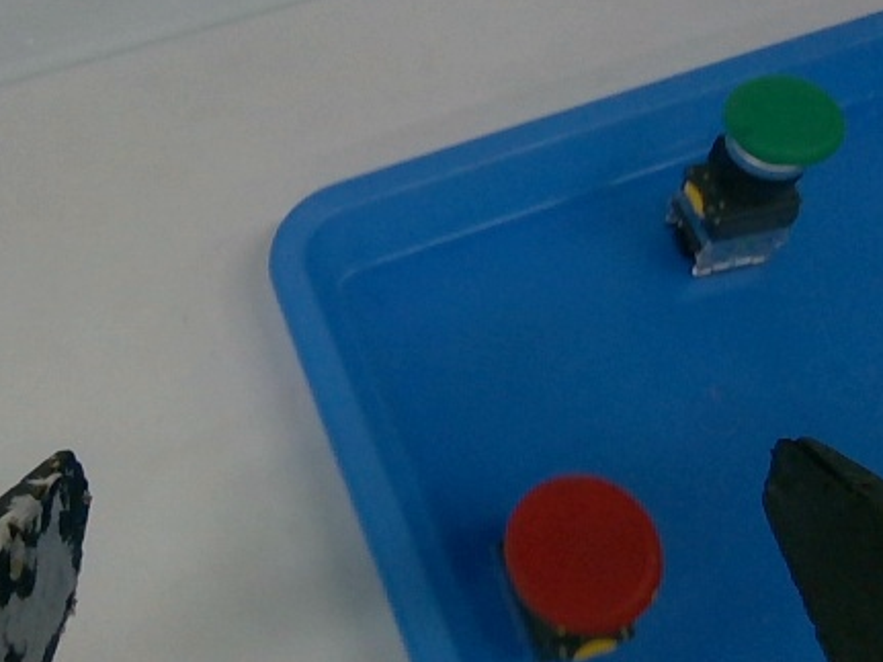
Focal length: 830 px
width across the red button located at (584, 558): 3.8 centimetres
depth at the red button located at (584, 558): 20.5 centimetres
